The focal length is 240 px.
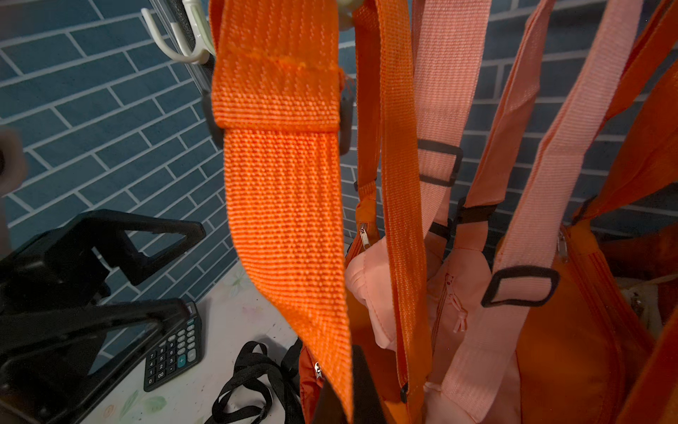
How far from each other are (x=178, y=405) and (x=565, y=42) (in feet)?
2.537

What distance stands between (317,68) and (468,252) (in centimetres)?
35.2

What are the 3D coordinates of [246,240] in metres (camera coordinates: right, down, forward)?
(-0.026, 0.005, 0.065)

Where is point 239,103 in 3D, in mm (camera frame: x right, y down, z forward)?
(-26, -28, 61)

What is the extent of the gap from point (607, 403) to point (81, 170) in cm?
83.0

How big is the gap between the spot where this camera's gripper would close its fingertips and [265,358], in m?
0.419

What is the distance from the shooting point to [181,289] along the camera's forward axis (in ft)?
2.136

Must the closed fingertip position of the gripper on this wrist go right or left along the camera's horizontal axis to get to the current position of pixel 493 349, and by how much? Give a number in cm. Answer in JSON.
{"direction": "right", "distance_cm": 10.8}

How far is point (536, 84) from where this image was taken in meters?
0.165

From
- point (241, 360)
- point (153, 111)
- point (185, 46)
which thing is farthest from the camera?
point (153, 111)

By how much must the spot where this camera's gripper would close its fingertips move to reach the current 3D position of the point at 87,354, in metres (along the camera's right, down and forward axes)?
(-0.133, 0.015, 0.028)

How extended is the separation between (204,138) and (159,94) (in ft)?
0.401

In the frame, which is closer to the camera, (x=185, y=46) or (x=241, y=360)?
(x=185, y=46)

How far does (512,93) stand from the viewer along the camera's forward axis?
165mm

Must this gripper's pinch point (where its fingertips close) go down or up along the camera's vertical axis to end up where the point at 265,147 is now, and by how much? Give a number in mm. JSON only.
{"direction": "up", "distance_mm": 68}

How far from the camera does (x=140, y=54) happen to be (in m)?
0.488

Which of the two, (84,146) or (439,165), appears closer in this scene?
(439,165)

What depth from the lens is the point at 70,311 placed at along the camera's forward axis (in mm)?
104

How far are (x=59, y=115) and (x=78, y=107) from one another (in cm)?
3.0

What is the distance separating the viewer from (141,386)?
0.501 metres

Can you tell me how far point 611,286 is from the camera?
0.802ft

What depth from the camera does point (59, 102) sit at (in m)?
0.419

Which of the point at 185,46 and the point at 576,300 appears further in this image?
the point at 576,300

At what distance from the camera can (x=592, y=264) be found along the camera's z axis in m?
0.251

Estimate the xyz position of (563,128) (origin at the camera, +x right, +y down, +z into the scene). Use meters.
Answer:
(0.110, -0.042, 0.118)

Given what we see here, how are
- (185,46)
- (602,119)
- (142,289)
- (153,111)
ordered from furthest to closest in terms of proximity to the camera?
(142,289) > (153,111) > (185,46) > (602,119)

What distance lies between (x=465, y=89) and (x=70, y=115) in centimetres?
64.5
